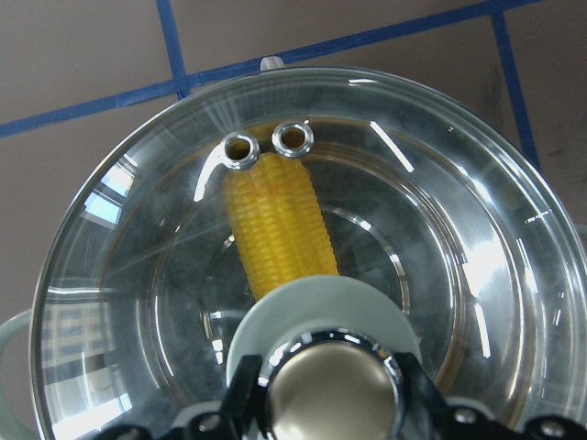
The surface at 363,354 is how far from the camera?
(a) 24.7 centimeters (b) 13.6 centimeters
b
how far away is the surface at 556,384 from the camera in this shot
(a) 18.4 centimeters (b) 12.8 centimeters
a
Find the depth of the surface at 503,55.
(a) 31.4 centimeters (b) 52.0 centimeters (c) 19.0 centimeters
a
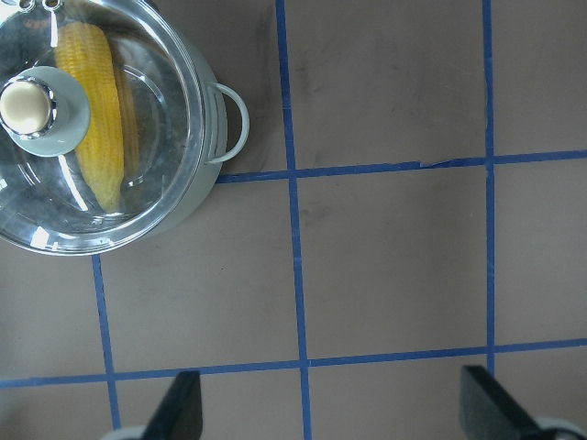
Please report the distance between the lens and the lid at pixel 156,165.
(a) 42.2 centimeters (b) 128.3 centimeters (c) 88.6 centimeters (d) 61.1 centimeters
a
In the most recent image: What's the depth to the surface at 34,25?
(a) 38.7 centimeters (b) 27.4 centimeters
a
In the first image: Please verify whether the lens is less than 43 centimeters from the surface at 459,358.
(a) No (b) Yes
b
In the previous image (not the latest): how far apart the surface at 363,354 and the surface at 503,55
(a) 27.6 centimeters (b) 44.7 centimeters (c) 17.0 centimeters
a
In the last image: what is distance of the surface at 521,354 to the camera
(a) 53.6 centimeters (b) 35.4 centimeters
a
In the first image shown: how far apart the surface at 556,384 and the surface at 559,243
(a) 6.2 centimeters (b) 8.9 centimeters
a
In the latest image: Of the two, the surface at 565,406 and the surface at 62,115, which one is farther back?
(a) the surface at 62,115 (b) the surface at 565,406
b
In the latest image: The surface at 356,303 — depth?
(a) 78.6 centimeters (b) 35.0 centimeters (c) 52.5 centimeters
c
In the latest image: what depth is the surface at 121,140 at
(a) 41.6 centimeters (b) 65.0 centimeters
a
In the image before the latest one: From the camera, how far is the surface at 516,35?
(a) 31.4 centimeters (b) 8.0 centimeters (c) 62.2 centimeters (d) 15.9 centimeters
a
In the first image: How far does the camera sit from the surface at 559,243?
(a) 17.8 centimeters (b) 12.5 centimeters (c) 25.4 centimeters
a
